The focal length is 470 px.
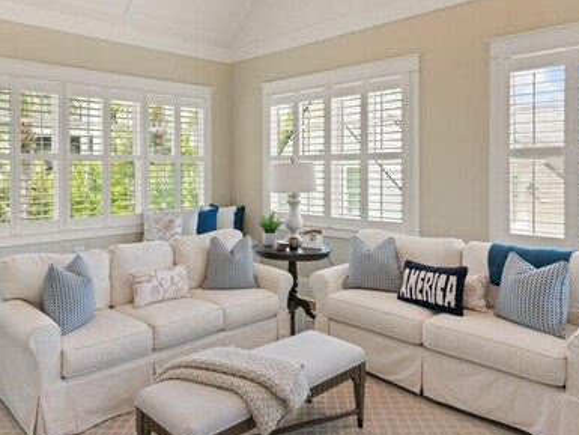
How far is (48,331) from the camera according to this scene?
97.0 inches

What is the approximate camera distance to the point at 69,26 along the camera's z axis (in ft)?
14.8

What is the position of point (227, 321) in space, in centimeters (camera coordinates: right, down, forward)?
(-45, 73, 338)

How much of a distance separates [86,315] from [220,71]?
407 cm

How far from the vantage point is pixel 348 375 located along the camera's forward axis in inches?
108

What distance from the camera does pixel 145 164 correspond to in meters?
5.26

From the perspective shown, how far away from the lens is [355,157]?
16.3ft

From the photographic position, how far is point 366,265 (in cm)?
382

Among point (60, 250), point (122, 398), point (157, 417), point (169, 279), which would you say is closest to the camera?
point (157, 417)

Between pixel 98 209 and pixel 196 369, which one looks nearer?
pixel 196 369

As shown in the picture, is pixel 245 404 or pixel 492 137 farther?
pixel 492 137

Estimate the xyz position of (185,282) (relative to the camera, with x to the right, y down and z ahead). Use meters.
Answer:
(-0.80, 0.49, 3.54)

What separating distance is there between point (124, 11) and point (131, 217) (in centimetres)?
226

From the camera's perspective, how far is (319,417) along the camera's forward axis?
9.25 ft

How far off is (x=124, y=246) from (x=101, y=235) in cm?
158

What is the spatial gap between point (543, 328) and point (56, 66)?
461cm

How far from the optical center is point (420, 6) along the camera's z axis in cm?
431

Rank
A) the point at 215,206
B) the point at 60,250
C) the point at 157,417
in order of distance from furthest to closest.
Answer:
the point at 215,206 > the point at 60,250 > the point at 157,417

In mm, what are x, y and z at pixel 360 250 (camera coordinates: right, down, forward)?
(549, 257, 3877)

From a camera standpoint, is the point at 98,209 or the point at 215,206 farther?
the point at 215,206

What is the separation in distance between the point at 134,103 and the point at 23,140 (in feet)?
4.31

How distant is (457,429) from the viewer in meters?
2.91

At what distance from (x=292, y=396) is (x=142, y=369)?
1113mm
